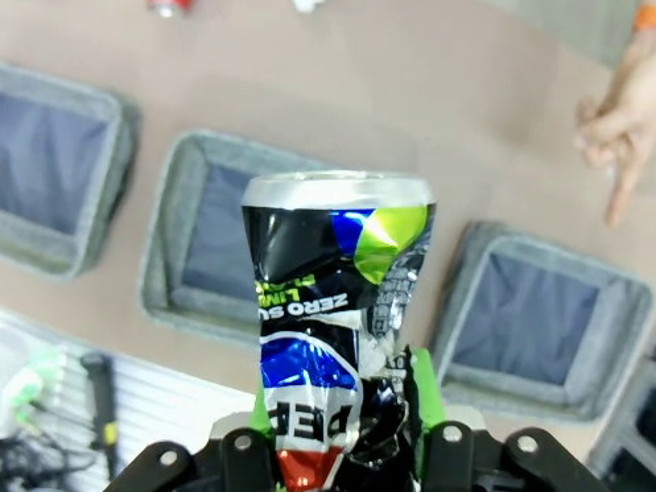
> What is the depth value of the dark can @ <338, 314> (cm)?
10.2
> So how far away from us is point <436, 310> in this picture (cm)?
62.3
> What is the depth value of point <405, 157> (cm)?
58.9
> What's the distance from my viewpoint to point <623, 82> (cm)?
36.0
